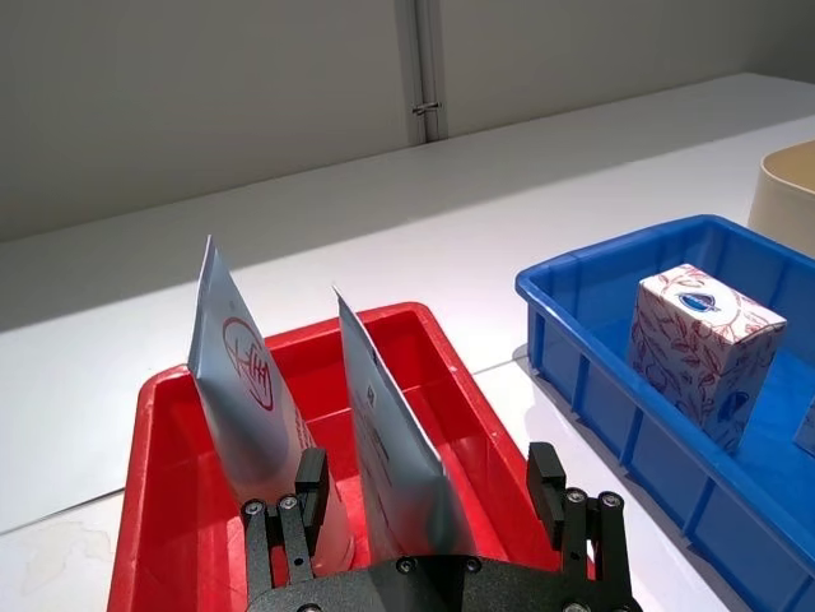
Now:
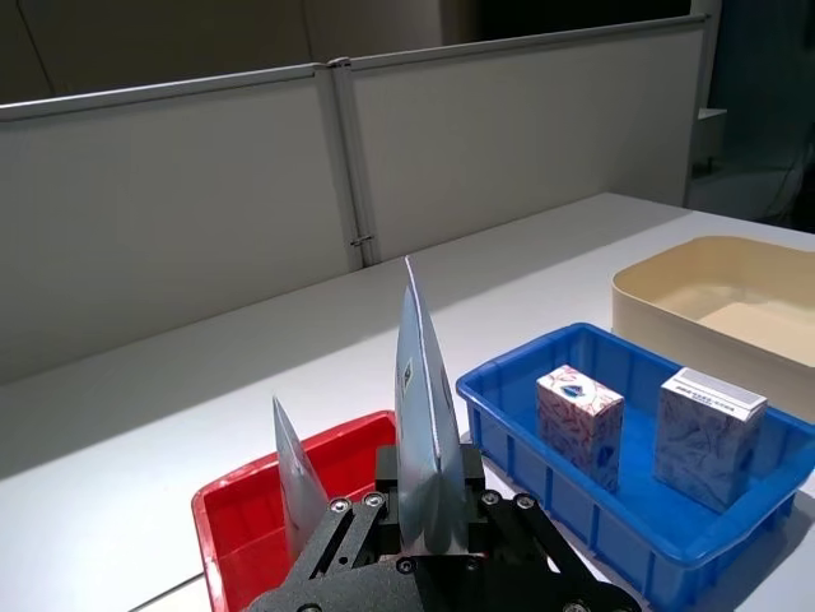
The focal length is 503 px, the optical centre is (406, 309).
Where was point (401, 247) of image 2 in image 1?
[475, 122]
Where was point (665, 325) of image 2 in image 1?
out of view
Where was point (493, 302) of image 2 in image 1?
[580, 191]
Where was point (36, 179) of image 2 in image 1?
out of view
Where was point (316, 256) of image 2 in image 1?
[369, 123]
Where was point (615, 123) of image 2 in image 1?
out of view
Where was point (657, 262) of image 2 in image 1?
out of view
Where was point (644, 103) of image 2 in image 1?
out of view
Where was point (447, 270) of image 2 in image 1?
[526, 151]
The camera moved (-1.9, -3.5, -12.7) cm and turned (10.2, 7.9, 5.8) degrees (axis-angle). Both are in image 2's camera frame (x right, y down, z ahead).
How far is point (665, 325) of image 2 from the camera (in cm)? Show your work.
Same point in image 1: out of view, so can't triangulate
Depth ≈ 51.8 cm
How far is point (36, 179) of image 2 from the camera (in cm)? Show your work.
Same point in image 1: out of view, so can't triangulate
Depth ≈ 63.2 cm
